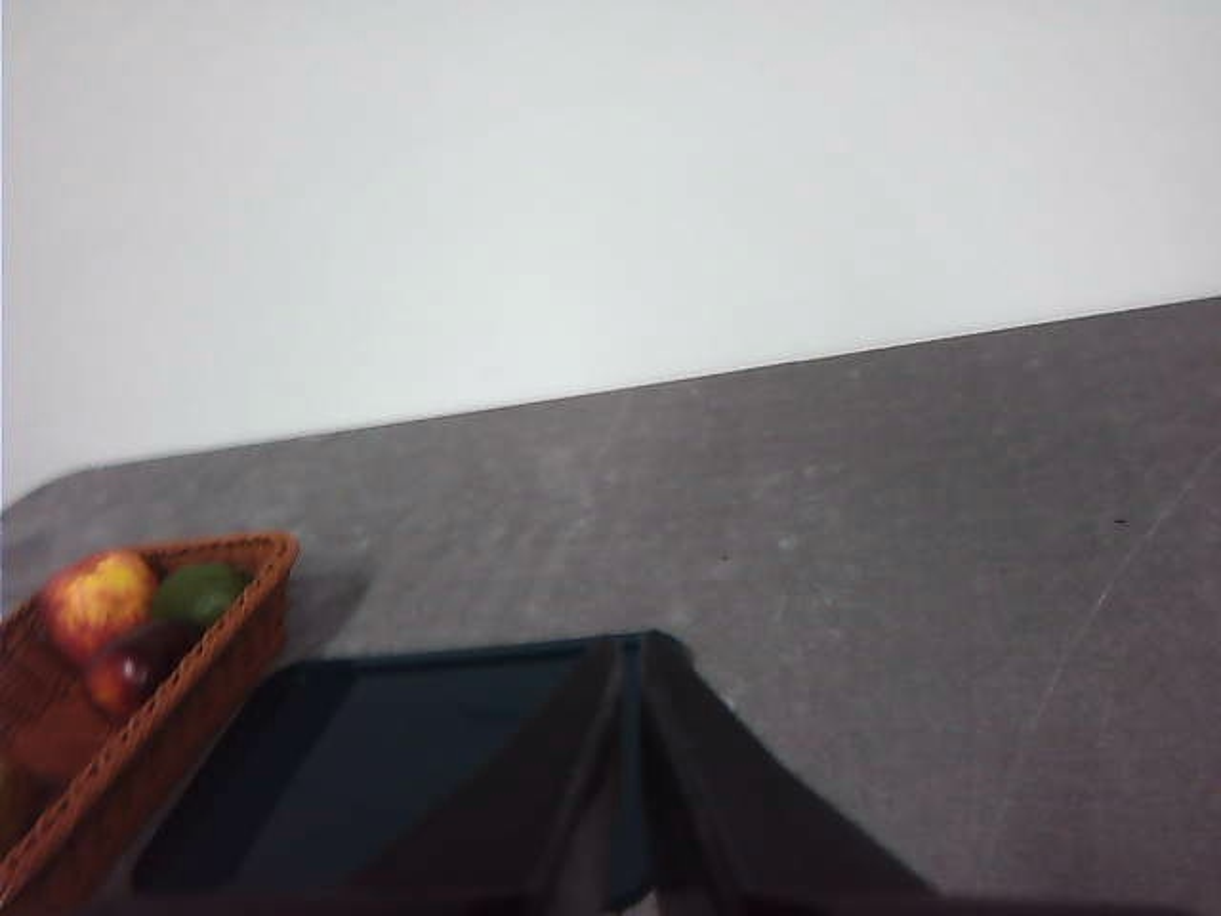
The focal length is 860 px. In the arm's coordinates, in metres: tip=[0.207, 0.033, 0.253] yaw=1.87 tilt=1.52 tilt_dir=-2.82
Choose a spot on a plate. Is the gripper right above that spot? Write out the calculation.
Plate: pixel (382, 754)
Going straight down, the gripper lands: below the image
Error right in the image ~ -0.195 m
Error up in the image ~ 0.252 m
Image right, in the arm's axes = (cos(yaw), sin(yaw)) = (cos(1.87), sin(1.87)) = (-0.295, 0.956)
Image up, in the arm's axes = (-sin(yaw), cos(yaw)) = (-0.956, -0.295)
Move = error right * image right + error up * image up = -0.195 * (-0.295, 0.956) + 0.252 * (-0.956, -0.295) = (-0.183, -0.261) m
Goal = tip + move = (0.207, 0.033) + (-0.183, -0.261) = (0.024, -0.228) m
Length of the move = sqrt((-0.183)**2 + (-0.261)**2) = 0.319 m
Lined up (within 0.02 m)? 0.319 >= 0.02, so no
